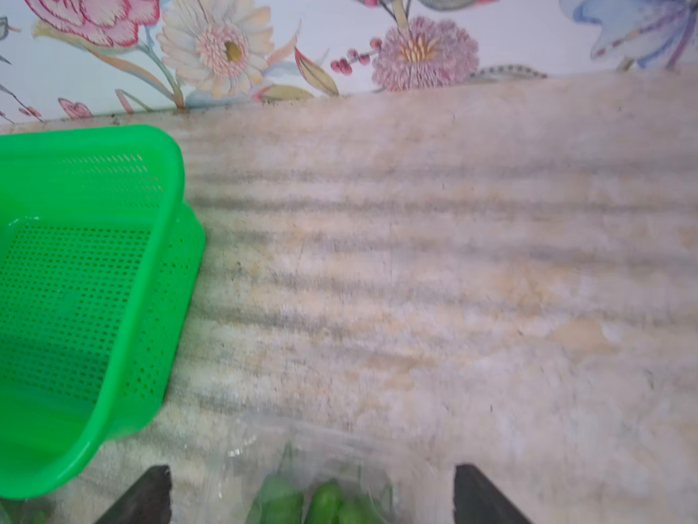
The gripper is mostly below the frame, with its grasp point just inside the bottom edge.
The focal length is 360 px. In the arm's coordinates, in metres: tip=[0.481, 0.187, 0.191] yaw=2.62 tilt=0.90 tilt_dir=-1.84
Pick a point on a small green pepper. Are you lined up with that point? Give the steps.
Small green pepper: at (321, 521)
Spot straight below the gripper: (389, 466)
Gap right in the image ≈ -0.038 m
Gap up in the image ≈ -0.028 m
Image right, in the arm's axes = (cos(yaw), sin(yaw)) = (cos(2.62), sin(2.62)) = (-0.867, 0.498)
Image up, in the arm's axes = (-sin(yaw), cos(yaw)) = (-0.498, -0.867)
Move = gap right × image right + gap up × image up = -0.038 × (-0.867, 0.498) + (-0.028) × (-0.498, -0.867) = (0.047, 0.005) m
Goal = tip + move = (0.481, 0.187) + (0.047, 0.005) = (0.528, 0.192) m
Distance to move = √(0.047² + 0.005²) = 0.047 m
Lined up (within 0.02 m)? 0.047 ≥ 0.02, so no
